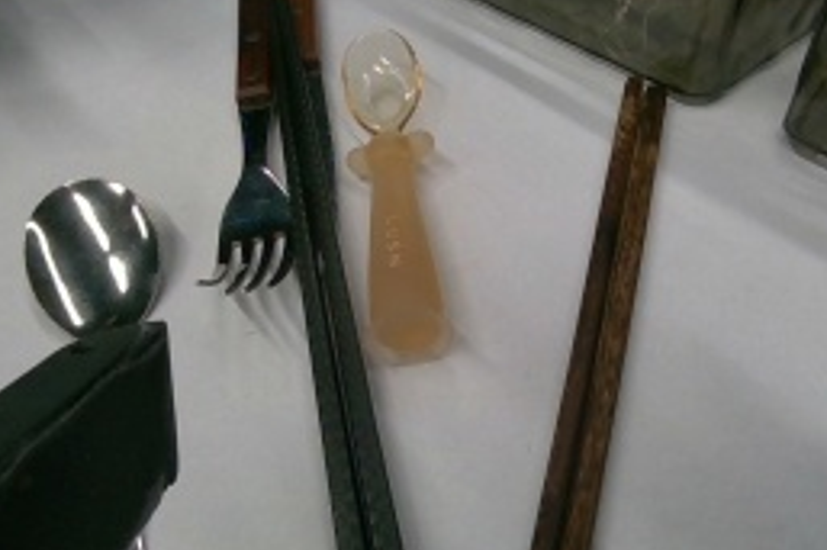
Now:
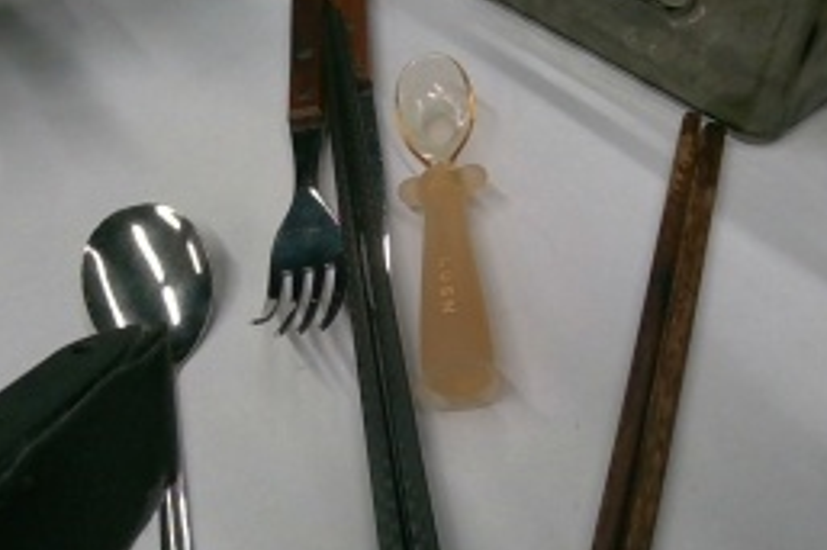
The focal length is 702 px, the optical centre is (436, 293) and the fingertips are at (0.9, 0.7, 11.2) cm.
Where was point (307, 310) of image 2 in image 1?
[256, 274]
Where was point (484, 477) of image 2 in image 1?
[436, 429]
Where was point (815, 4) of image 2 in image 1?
out of view
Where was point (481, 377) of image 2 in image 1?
[430, 331]
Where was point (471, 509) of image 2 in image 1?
[424, 461]
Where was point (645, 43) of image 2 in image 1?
[588, 17]
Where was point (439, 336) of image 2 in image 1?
[387, 292]
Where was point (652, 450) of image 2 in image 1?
[601, 389]
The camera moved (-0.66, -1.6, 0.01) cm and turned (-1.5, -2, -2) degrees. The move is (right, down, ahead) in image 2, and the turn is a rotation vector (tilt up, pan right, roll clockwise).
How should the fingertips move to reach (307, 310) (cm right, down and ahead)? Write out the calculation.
In image 1: (256, 274)
Lens distortion: small
With the camera's turn undone = (256, 274) rotated by (1.5, 2, 2) degrees = (283, 250)
Shift in y = 250 - 310 = -60 px
Pixels from centre = 250 - 293 = -43 px
Depth = (focal length * move down - pixels from centre * move ahead) / shift = (702 * (-1.6) - (-43) * 0.01) / (-60) = (-1123.2 - (-0.43)) / (-60) = -1122.77 / (-60) = 18.7 cm
Right of the camera = (x - centre x) * depth / focal length = (307 - 436) * 18.7 / 702 = -3.4 cm
Down from the camera = (y - centre y) * depth / focal length = (310 - 293) * 18.7 / 702 = 0.5 cm
Offset = (right, down, depth) - fingertips = (-3.4, 0.5, 18.7) - (0.9, 0.7, 11.2) = (-4.3, -0.2, 7.5) cm
Between the fingers? no
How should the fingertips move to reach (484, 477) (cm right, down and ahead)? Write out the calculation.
In image 1: (436, 429)
Lens distortion: small
With the camera's turn undone = (436, 429) rotated by (1.5, 2, 2) degrees = (456, 410)
Shift in y = 410 - 477 = -67 px
Pixels from centre = 410 - 293 = 117 px
Depth = (focal length * move down - pixels from centre * move ahead) / shift = (702 * (-1.6) - 117 * 0.01) / (-67) = (-1123.2 - 1.17) / (-67) = -1124.37 / (-67) = 16.8 cm
Right of the camera = (x - centre x) * depth / focal length = (484 - 436) * 16.8 / 702 = 1.1 cm
Down from the camera = (y - centre y) * depth / focal length = (477 - 293) * 16.8 / 702 = 4.4 cm
Offset = (right, down, depth) - fingertips = (1.1, 4.4, 16.8) - (0.9, 0.7, 11.2) = (0.2, 3.7, 5.6) cm
Between the fingers? no
